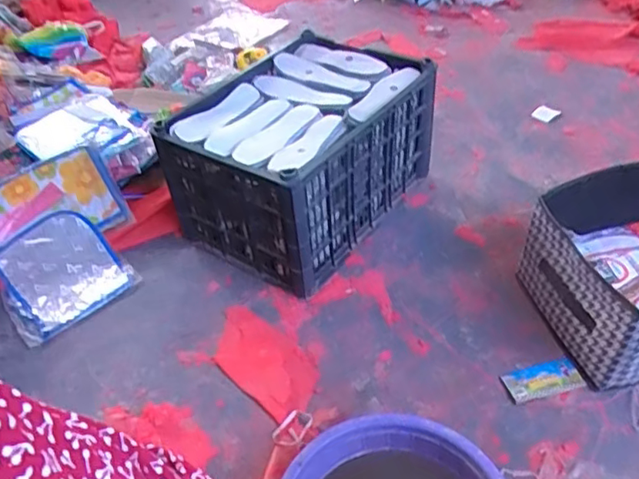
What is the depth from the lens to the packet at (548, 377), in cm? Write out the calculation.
Edges: (506, 390), (577, 370)
True size across the view ≈ 11.8 cm
Size in pixels = sqrt((577 - 506)^2 + (390 - 370)^2) = 74 px
Focal length ≈ 580 px
Distance = focal length * true size / size in pixels = 580 * 11.8 / 74 = 92.5 cm
